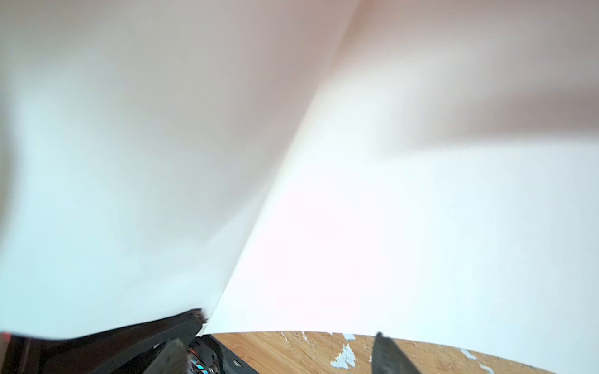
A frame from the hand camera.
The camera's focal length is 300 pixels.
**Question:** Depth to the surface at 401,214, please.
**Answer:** 17.4 cm

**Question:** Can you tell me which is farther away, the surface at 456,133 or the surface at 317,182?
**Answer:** The surface at 317,182

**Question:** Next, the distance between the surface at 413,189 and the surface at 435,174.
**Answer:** 1.4 cm

